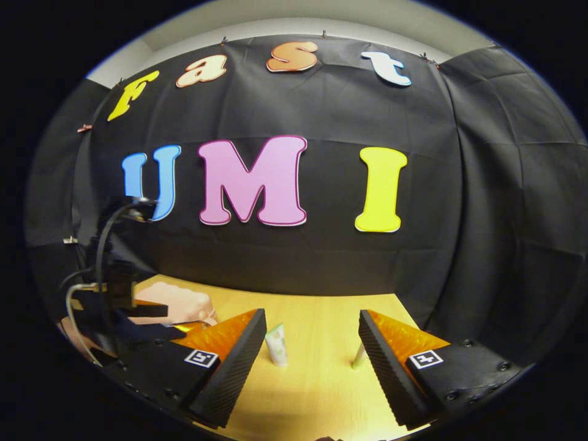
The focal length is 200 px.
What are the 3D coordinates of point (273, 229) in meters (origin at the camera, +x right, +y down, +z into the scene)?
(-0.066, 0.032, 0.625)

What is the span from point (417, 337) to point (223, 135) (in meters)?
0.701

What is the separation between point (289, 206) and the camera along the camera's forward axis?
60.0 centimetres

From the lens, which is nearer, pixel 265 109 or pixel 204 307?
pixel 204 307

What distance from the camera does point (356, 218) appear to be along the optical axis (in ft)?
1.967

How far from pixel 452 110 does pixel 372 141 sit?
0.479 meters

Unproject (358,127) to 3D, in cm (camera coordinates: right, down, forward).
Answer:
(20.0, -34.3, 54.1)

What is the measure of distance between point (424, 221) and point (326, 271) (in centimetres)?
40.7

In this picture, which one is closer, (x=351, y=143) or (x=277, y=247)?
(x=351, y=143)

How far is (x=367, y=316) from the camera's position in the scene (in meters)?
0.119

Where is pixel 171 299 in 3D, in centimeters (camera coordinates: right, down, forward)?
(-33.2, 23.1, 41.0)

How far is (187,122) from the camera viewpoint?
0.552 metres

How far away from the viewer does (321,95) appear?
1.746ft

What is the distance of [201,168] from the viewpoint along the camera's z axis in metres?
0.590

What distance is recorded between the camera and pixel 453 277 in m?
0.574

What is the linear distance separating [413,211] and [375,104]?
1.458 feet

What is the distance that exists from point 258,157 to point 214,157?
0.153 m

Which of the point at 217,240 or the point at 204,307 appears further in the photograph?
the point at 217,240

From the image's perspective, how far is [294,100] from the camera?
53.9 cm

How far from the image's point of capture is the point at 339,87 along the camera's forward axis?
0.522 meters

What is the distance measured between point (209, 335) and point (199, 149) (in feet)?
2.152
